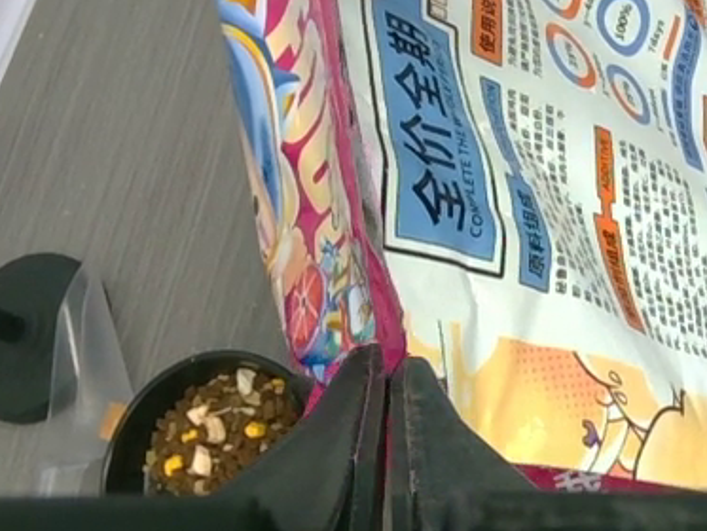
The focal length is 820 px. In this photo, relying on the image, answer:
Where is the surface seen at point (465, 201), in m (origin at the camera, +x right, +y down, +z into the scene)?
(0.027, -0.015, 0.194)

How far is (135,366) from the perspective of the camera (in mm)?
509

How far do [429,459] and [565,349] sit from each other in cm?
11.7

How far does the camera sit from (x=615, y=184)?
0.24 meters

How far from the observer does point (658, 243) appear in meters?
0.25

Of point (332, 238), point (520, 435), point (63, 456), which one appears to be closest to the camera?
point (332, 238)

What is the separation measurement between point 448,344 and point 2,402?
419 millimetres

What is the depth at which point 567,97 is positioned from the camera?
0.785 feet

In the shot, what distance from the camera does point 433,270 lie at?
180mm

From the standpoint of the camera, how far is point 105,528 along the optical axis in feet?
0.11

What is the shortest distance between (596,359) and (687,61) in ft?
0.45

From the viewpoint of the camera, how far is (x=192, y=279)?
20.24 inches

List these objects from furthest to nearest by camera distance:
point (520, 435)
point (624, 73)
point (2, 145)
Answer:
point (2, 145), point (624, 73), point (520, 435)

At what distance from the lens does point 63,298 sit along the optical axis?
0.52m

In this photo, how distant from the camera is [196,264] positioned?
0.52m

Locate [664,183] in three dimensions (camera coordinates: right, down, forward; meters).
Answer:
(0.100, -0.026, 0.258)

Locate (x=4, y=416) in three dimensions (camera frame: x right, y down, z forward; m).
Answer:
(-0.215, 0.093, 0.516)

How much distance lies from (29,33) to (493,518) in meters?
0.69

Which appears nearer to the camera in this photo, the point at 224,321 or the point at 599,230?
the point at 599,230

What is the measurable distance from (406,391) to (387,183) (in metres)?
0.07

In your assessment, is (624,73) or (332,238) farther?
(624,73)

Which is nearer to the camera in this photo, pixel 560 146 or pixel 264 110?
pixel 264 110

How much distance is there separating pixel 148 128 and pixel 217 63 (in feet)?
0.21
